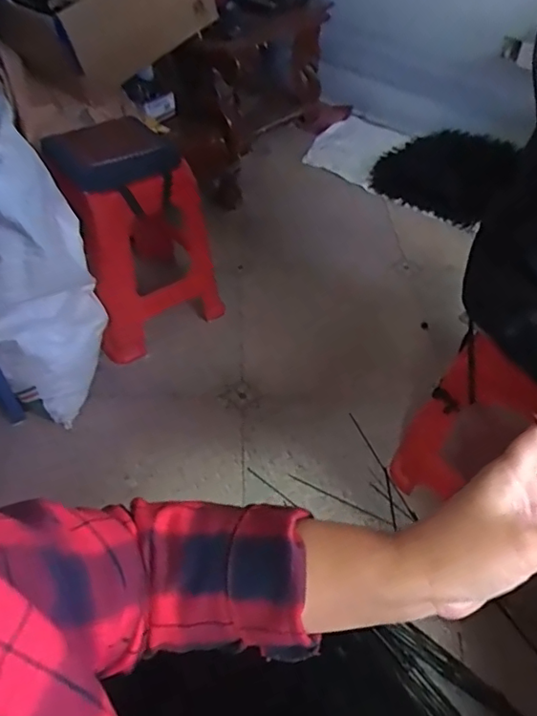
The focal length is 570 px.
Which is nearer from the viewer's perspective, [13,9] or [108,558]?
[108,558]

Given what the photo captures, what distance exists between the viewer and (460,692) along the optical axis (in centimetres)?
112.4

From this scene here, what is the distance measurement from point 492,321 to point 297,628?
2.597ft

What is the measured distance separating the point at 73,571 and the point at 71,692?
2.62 inches

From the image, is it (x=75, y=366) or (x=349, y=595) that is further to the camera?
(x=75, y=366)

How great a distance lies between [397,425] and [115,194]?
96.8 cm

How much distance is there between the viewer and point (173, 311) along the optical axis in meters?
1.819

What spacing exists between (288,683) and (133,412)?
31.14 inches

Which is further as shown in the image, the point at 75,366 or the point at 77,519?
the point at 75,366

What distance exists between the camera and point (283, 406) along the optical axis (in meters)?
1.599

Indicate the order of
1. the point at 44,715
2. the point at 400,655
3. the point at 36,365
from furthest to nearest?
the point at 36,365, the point at 400,655, the point at 44,715

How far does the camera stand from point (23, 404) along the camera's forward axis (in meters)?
1.554

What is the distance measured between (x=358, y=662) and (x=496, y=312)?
70.3 cm

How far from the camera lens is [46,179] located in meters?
1.405

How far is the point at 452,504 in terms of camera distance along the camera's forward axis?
316mm

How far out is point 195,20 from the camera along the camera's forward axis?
2.180 metres

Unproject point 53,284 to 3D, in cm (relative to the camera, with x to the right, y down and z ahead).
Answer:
(-54.1, -18.6, 143.8)

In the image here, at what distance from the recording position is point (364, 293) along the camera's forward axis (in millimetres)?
2136

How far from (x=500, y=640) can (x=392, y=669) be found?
0.829ft

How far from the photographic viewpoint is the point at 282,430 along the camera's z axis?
5.165 ft

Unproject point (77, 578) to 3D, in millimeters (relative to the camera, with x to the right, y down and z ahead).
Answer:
(-98, 113, 295)

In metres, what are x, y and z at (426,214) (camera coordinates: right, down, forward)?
(0.659, -0.600, 2.389)

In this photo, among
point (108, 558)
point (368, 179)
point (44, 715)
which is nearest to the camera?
point (44, 715)
